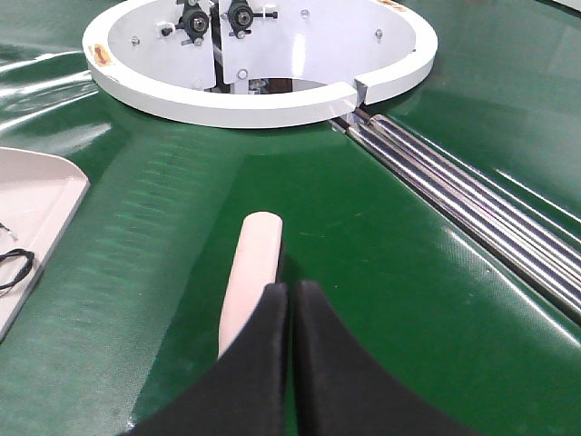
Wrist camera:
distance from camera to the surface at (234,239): 0.478 m
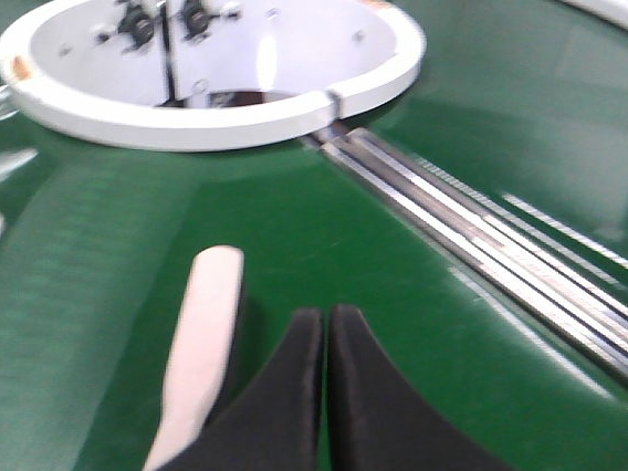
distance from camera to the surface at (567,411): 0.408 m
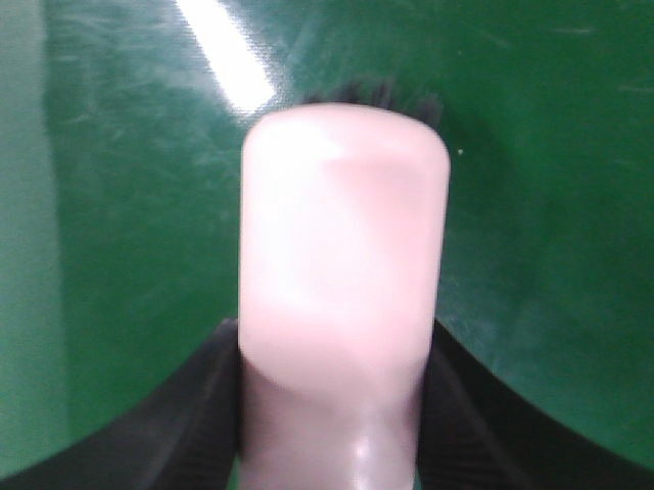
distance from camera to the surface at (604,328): 0.180 m
